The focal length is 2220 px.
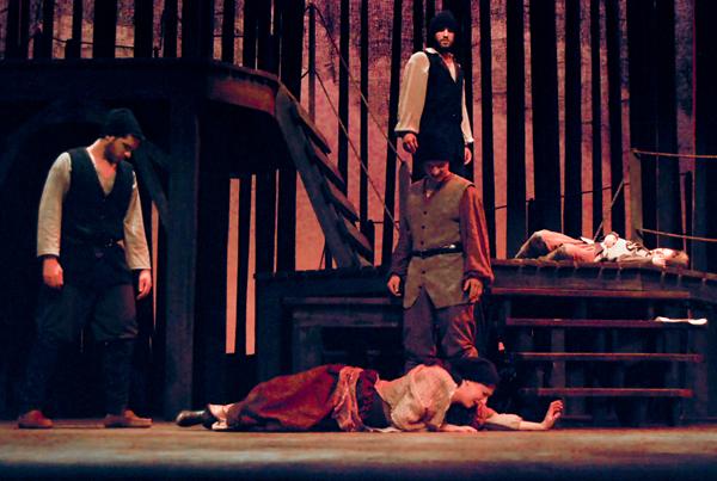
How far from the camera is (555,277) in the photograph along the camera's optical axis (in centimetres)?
1482

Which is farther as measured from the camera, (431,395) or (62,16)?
(62,16)

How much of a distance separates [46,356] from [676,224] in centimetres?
764

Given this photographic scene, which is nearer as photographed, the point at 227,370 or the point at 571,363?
the point at 571,363

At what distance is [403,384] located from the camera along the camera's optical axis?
12.9 metres

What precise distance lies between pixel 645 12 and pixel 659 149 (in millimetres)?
1421

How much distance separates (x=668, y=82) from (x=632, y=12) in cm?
99

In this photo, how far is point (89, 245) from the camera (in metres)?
13.4

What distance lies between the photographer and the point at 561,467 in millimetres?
8281

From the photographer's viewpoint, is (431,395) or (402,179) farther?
(402,179)

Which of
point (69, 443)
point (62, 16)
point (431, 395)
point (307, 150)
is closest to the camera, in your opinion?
point (69, 443)

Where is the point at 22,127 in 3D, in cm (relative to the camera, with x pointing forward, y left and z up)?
(1548, 234, 79)

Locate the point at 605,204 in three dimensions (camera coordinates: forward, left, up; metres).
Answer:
(26.18, -2.91, 0.42)

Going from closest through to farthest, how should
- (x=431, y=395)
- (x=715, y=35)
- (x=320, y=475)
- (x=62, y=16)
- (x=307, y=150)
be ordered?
(x=320, y=475), (x=431, y=395), (x=307, y=150), (x=715, y=35), (x=62, y=16)

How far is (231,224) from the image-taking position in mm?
26791

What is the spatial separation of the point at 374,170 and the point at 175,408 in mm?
13051

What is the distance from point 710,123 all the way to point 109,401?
9.14 meters

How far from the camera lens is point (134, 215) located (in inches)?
541

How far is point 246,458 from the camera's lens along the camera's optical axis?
887 cm

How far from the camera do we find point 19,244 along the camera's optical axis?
16399mm

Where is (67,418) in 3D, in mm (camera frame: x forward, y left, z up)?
(16101, 2110, -1291)

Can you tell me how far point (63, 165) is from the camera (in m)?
13.3

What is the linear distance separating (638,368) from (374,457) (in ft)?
21.6
